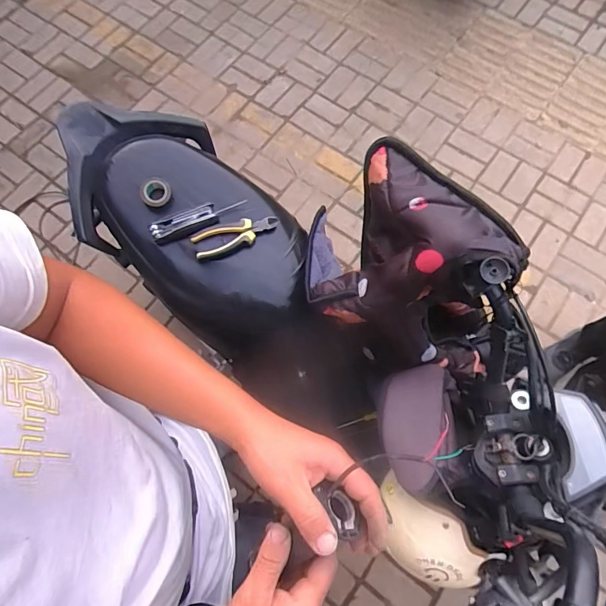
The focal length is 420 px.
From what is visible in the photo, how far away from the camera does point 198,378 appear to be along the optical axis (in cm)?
36.3

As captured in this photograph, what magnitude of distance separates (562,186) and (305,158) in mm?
1018

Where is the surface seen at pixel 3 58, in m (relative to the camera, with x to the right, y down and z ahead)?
(-1.317, -1.072, 1.837)

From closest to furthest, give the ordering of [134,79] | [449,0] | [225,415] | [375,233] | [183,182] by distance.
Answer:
[225,415] < [375,233] < [183,182] < [134,79] < [449,0]

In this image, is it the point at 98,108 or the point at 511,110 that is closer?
the point at 98,108

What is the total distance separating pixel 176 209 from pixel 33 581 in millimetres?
586

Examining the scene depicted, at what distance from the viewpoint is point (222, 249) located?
2.412ft

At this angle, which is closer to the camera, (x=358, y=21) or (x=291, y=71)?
(x=291, y=71)

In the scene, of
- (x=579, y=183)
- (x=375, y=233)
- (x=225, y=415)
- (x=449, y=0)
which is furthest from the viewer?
(x=449, y=0)

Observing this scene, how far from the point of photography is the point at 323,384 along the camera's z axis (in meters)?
1.060

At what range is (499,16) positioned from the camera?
6.451 feet

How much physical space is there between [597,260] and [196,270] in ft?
4.877

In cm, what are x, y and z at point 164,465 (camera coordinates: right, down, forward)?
(-13.6, 15.9, 40.9)

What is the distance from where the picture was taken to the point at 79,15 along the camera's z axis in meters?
2.002

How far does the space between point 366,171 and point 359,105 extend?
4.515ft

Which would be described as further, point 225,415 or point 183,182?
point 183,182

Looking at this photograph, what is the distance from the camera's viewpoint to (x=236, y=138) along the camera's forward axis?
1751mm

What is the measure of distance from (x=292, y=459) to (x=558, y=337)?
1.436m

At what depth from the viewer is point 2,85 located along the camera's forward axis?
1803 millimetres

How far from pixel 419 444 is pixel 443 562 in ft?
0.655

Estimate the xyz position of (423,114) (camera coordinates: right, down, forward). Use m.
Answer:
(0.515, -0.808, 1.788)

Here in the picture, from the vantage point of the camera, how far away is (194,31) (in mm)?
1974

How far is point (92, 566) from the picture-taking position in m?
0.287
